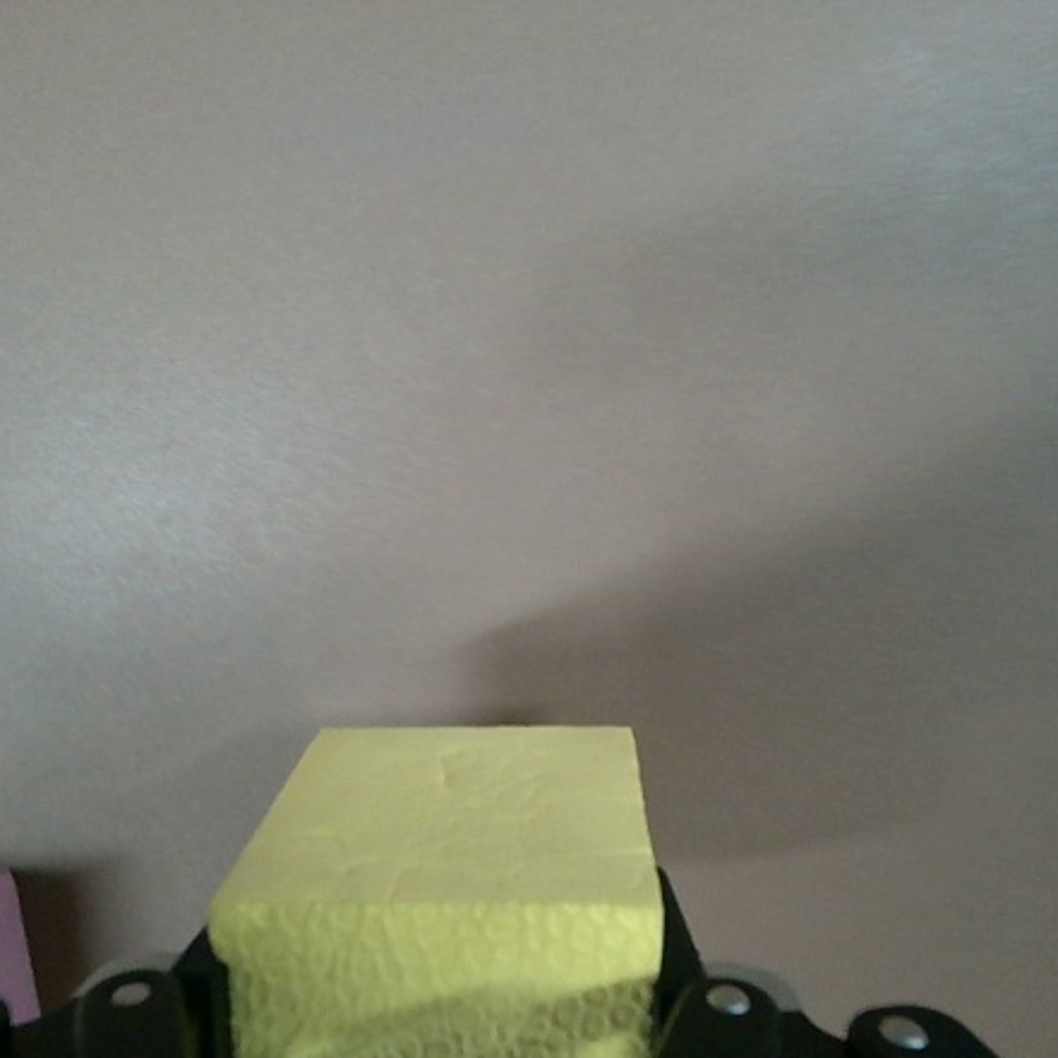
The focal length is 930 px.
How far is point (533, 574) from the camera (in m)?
0.217
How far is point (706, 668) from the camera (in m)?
0.219
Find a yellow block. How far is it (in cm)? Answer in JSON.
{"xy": [437, 922], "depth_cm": 11.9}
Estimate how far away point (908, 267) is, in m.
0.197
